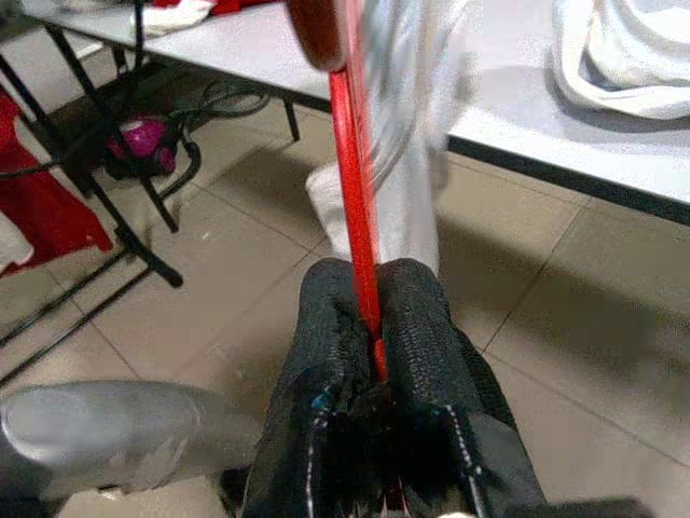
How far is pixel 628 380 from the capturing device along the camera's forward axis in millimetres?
912

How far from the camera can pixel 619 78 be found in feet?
1.02

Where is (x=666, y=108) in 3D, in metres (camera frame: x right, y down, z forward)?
(0.216, -0.097, 0.290)

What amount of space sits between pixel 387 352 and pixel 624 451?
1000 mm

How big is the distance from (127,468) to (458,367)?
0.43 m

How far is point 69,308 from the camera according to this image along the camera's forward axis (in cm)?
116.7

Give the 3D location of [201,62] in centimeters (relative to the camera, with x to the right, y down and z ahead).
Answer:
(-17.0, -22.4, 50.8)

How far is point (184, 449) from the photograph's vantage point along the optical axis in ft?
1.46

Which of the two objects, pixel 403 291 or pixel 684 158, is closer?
pixel 403 291

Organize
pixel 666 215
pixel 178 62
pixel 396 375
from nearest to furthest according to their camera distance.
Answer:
pixel 396 375 → pixel 666 215 → pixel 178 62

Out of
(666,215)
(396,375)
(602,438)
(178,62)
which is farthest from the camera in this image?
(602,438)

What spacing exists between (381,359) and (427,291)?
15 millimetres

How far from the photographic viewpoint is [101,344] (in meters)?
1.07

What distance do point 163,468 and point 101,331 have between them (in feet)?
2.57

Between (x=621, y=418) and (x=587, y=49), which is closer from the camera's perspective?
(x=587, y=49)

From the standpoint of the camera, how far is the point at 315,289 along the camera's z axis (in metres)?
0.08

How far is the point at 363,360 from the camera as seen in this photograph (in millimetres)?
66

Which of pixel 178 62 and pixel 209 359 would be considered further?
pixel 209 359

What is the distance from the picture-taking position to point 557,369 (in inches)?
37.06

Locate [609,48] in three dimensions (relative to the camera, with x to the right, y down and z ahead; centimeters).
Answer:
(19.4, -15.0, 31.7)

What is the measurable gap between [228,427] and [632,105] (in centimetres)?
51.4

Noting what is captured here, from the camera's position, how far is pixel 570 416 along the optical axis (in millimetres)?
873

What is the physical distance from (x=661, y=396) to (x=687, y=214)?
82.9 centimetres
